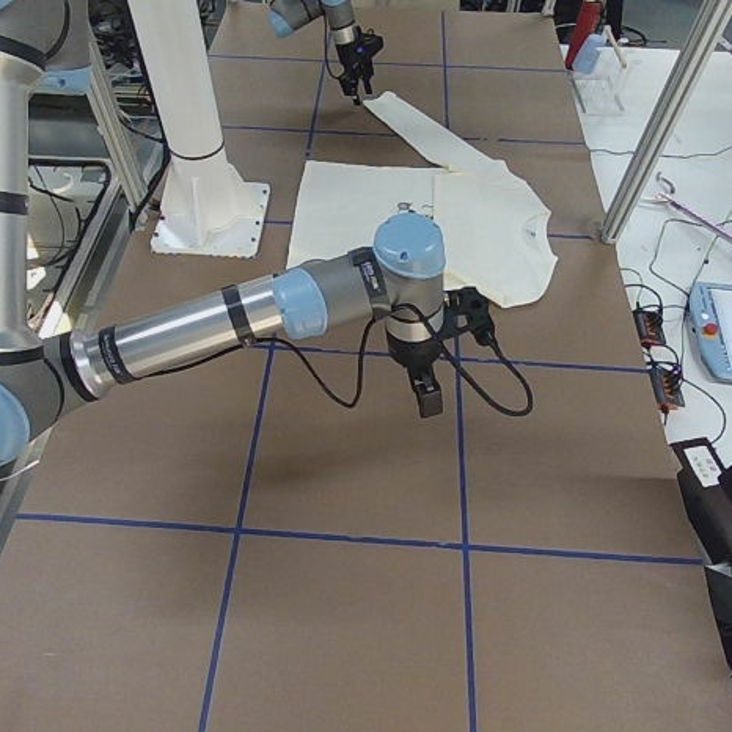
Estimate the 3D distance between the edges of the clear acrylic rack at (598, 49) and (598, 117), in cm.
21.5
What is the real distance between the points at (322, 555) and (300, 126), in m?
1.271
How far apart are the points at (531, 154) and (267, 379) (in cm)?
102.7
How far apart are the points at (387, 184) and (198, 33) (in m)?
0.621
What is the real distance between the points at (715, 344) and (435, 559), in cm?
87.4
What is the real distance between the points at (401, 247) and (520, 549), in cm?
64.0
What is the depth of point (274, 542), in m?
1.009
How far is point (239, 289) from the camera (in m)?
0.745
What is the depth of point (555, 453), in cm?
111.3
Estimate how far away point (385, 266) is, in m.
0.618
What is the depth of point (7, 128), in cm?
55.3
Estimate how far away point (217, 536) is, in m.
1.015
